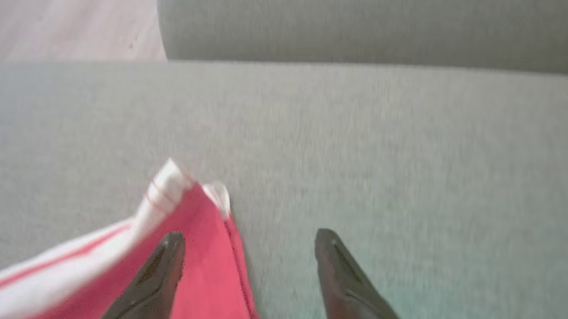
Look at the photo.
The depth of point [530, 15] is 12.5 inches.
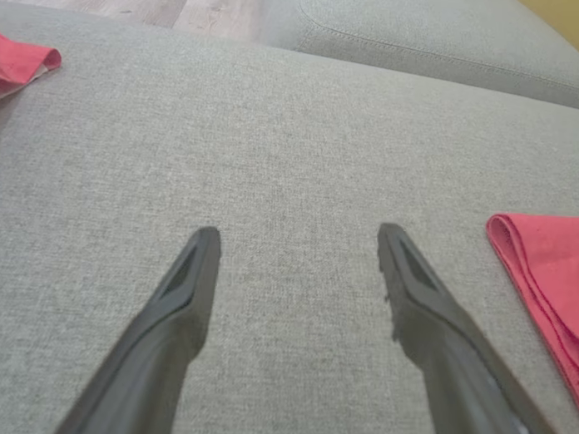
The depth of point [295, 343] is 6.1 inches.
